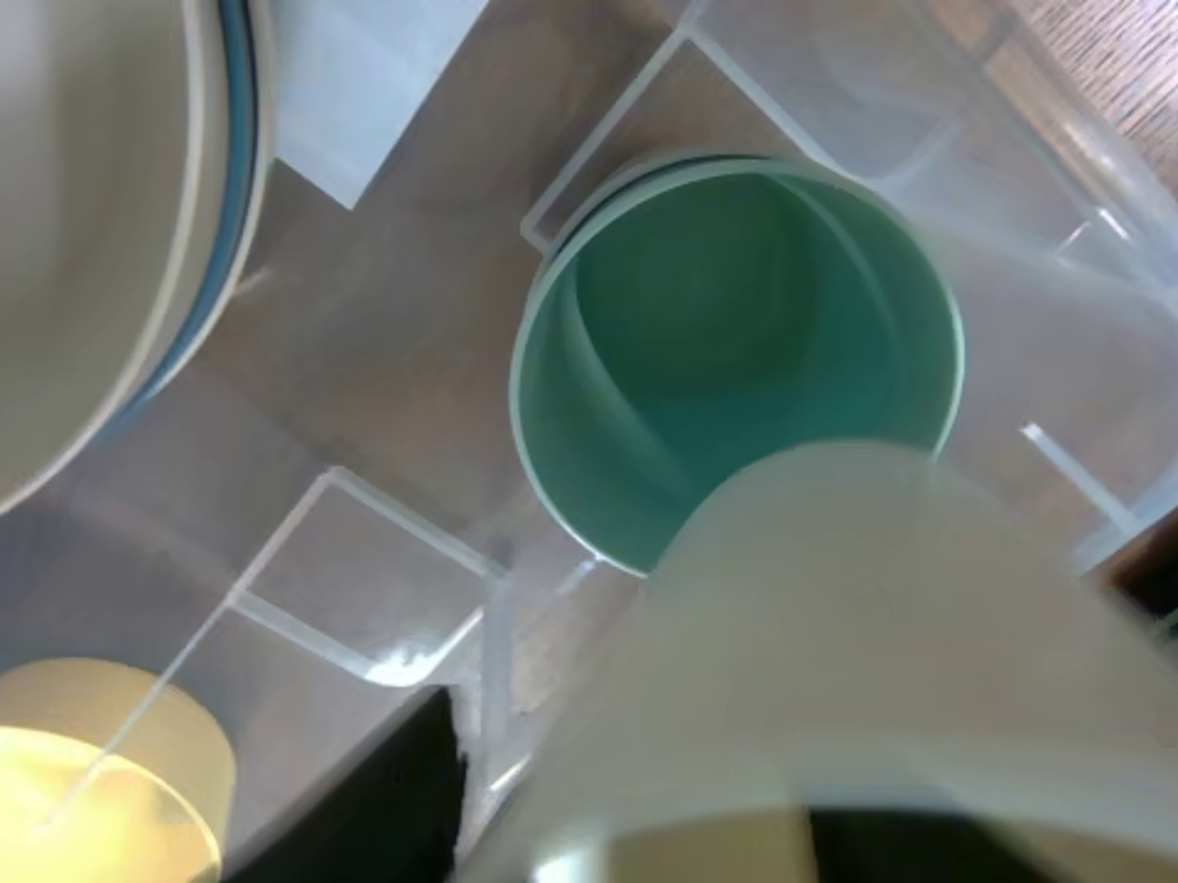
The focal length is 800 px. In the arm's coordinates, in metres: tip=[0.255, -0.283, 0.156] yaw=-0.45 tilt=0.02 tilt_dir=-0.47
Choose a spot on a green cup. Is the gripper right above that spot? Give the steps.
Green cup: at (739, 332)
Where the gripper would land: (626, 319)
Error right in the image: about 0.034 m
Error up in the image: about -0.004 m
Image right, in the arm's axes = (cos(yaw), sin(yaw)) = (cos(-0.45), sin(-0.45)) = (0.900, -0.435)
Image up, in the arm's axes = (-sin(yaw), cos(yaw)) = (0.435, 0.900)
Move = error right * image right + error up * image up = 0.034 * (0.900, -0.435) + (-0.004) * (0.435, 0.900) = (0.029, -0.018) m
New position = tip + move = (0.255, -0.283) + (0.029, -0.018) = (0.284, -0.301) m
Length of the move = sqrt(0.029^2 + (-0.018)^2) = 0.034 m
Lined up (within 0.02 m)? 0.034 >= 0.02, so no
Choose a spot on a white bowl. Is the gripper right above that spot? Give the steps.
White bowl: at (35, 101)
Where the gripper would land: (626, 319)
Error right in the image: about -0.144 m
Error up in the image: about 0.061 m
Image right, in the arm's axes = (cos(yaw), sin(yaw)) = (cos(-0.45), sin(-0.45)) = (0.900, -0.435)
Image up, in the arm's axes = (-sin(yaw), cos(yaw)) = (0.435, 0.900)
Move = error right * image right + error up * image up = -0.144 * (0.900, -0.435) + 0.061 * (0.435, 0.900) = (-0.103, 0.118) m
New position = tip + move = (0.255, -0.283) + (-0.103, 0.118) = (0.152, -0.165) m
Length of the move = sqrt((-0.103)^2 + 0.118^2) = 0.157 m
Lined up (within 0.02 m)? 0.157 >= 0.02, so no
